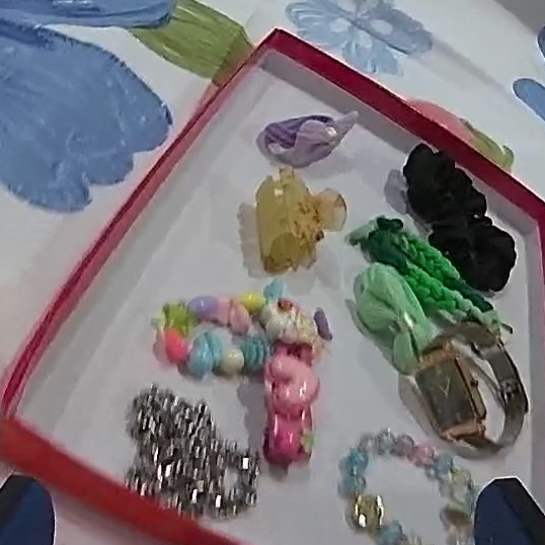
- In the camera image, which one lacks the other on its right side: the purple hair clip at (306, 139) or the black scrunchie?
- the black scrunchie
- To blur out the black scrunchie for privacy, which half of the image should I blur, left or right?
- right
